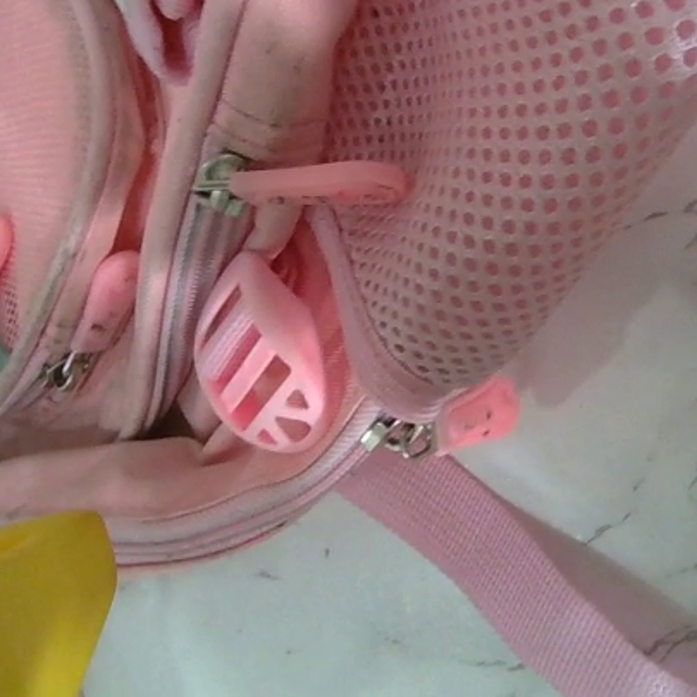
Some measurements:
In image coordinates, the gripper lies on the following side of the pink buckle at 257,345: right.
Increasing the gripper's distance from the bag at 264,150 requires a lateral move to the right.
